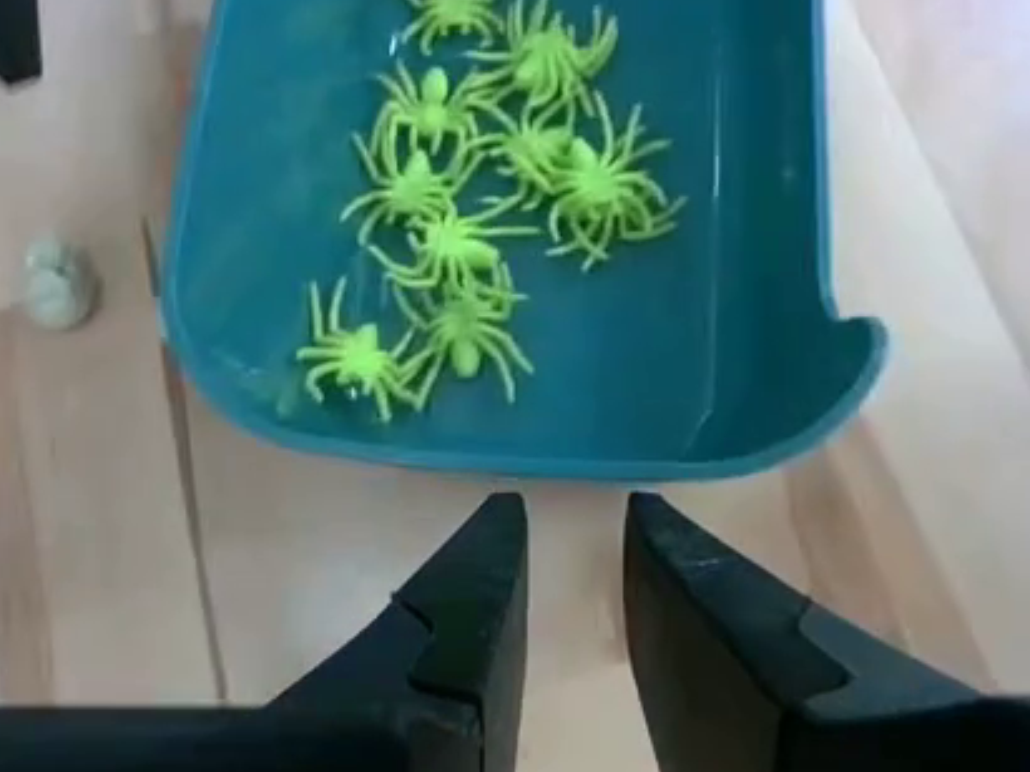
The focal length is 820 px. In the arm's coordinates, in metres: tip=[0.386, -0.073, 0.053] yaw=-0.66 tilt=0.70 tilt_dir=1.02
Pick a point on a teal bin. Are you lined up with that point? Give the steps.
Teal bin: pixel (704, 370)
Where the gripper would land, going straight down: (592, 586)
Offset right in the picture ≈ 0.025 m
Offset up in the picture ≈ 0.042 m
Picture right, in the arm's axes = (cos(yaw), sin(yaw)) = (cos(-0.66), sin(-0.66)) = (0.790, -0.613)
Picture up, in the arm's axes = (-sin(yaw), cos(yaw)) = (0.613, 0.790)
Move = offset right × picture right + offset up × picture up = 0.025 × (0.790, -0.613) + 0.042 × (0.613, 0.790) = (0.045, 0.018) m
Target = tip + move = (0.386, -0.073) + (0.045, 0.018) = (0.431, -0.055) m
Distance to move = √(0.045² + 0.018²) = 0.048 m
Lined up (within 0.02 m)? 0.048 ≥ 0.02, so no
